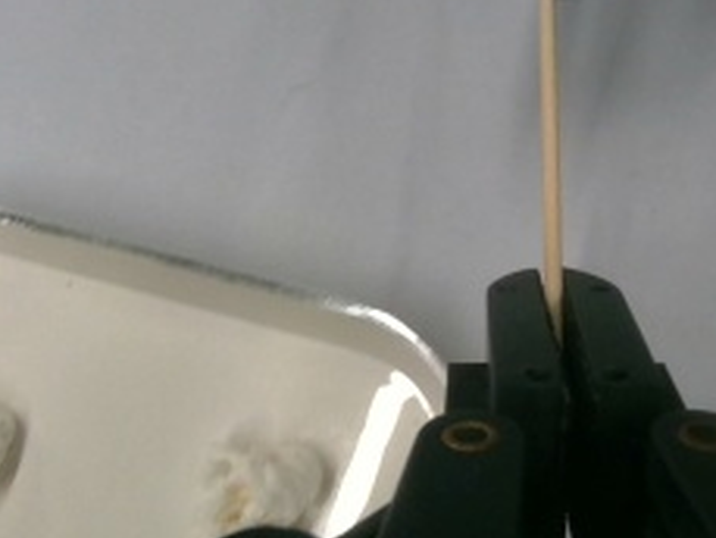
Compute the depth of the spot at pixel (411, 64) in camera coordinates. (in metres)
0.154 m.
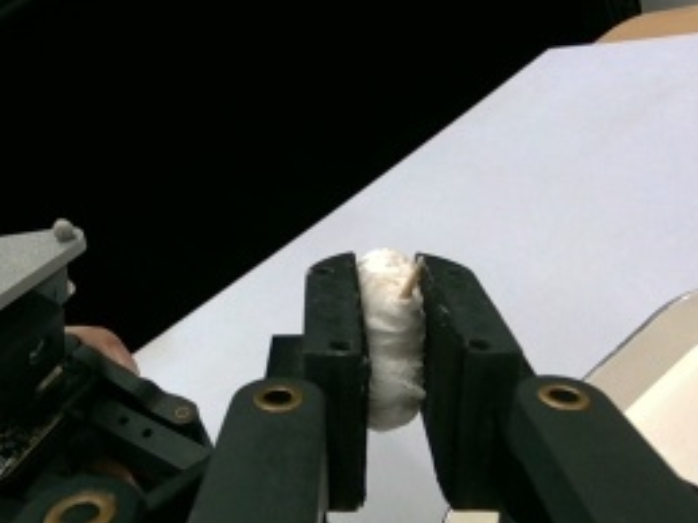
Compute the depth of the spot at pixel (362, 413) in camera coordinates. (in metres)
0.079 m.
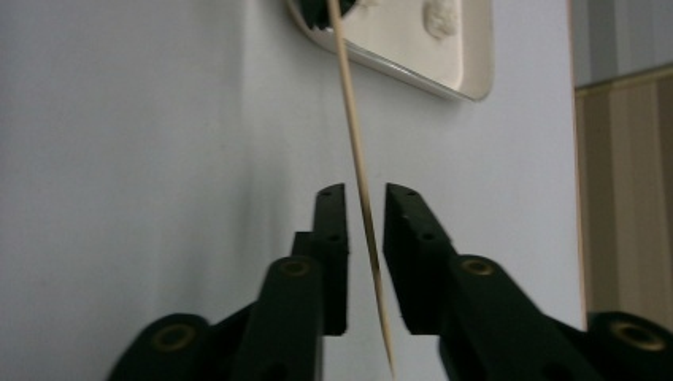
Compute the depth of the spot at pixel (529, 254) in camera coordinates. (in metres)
0.285 m.
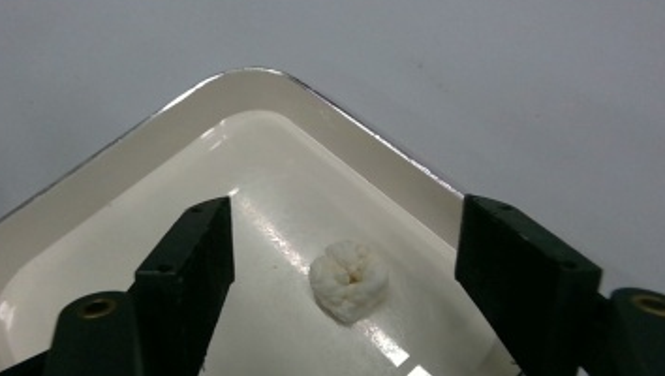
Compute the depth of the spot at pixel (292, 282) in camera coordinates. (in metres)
0.132 m.
